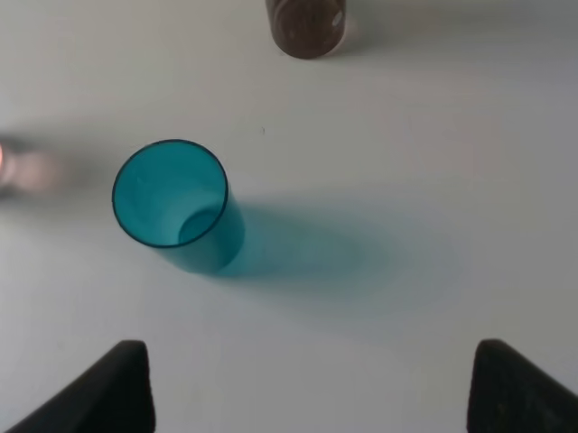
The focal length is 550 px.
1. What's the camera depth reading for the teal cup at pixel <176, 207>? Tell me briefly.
The distance between the lens and the teal cup at pixel <176, 207> is 41.0 cm.
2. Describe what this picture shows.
A see-through teal cup stands on a pale surface and casts a teal-tinted shadow, with a dark brown object at the top edge, a shiny pinkish object at the left edge and two dark gripper fingers at the bottom corners.
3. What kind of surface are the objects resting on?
They are on a plain, smooth, light grey or white surface.
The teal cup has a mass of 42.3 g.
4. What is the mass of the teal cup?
42.3 g
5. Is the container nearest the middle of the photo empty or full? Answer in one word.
Empty
